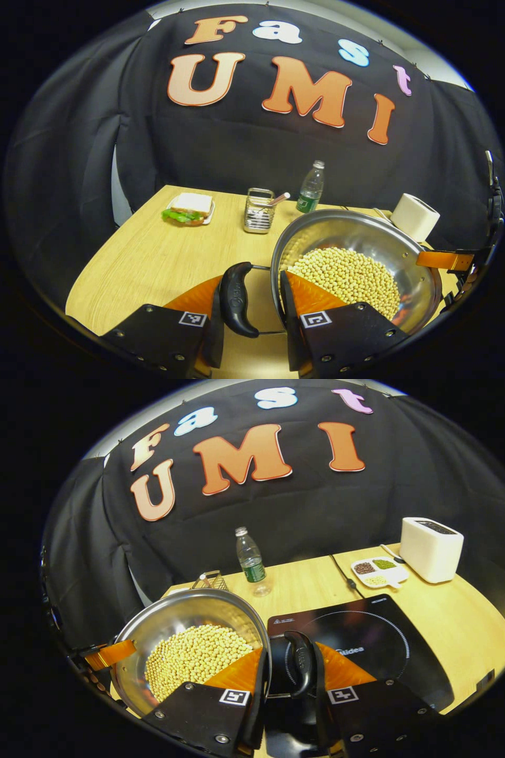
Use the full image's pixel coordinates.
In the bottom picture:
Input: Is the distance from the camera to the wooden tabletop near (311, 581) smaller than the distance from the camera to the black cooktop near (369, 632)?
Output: No.
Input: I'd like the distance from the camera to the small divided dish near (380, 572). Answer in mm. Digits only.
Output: 389
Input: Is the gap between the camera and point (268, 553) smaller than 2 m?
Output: Yes.
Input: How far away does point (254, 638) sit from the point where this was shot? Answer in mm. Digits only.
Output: 199
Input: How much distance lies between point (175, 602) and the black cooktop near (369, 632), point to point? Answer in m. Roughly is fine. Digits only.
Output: 0.34
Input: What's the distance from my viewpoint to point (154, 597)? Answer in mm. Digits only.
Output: 783
